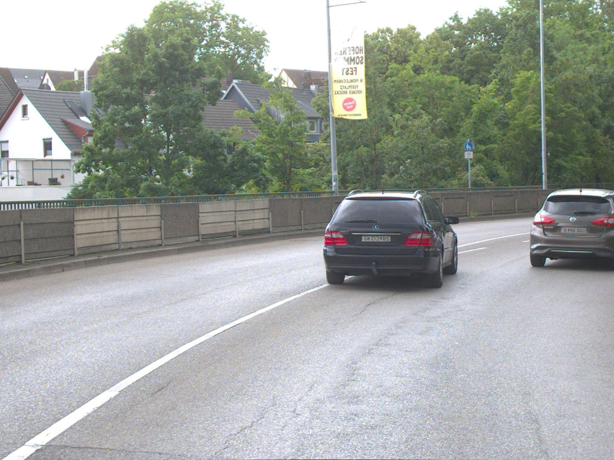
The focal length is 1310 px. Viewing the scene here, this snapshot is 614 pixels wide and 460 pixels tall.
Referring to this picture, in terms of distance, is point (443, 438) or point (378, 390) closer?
point (443, 438)

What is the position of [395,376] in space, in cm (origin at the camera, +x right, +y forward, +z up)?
(78, 1147, -127)

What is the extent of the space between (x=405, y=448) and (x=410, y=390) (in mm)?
2369

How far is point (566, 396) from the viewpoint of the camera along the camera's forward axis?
400 inches

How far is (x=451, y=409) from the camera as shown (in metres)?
9.64

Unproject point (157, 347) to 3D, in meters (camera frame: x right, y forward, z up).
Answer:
(-1.46, 12.89, -1.14)

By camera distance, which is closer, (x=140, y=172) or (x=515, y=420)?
(x=515, y=420)

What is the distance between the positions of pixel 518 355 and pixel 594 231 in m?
12.0

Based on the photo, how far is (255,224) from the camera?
3254 centimetres

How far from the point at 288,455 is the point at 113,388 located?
2.59 metres

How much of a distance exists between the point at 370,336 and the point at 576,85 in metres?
58.0

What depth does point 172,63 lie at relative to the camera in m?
44.8

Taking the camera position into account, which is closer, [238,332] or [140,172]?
[238,332]

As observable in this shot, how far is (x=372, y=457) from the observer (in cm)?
803

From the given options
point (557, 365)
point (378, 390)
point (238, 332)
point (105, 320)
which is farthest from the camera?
point (105, 320)

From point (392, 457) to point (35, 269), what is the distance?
1395 centimetres

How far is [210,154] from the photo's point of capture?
46214mm

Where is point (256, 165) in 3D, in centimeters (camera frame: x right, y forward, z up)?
(-174, 4552, 223)

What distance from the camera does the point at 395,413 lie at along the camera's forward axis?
962 cm

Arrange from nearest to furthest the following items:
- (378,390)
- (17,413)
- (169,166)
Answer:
(17,413), (378,390), (169,166)

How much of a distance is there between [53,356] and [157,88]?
3416cm

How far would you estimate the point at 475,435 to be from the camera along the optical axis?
8677 mm

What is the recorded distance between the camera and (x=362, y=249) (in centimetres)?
1919
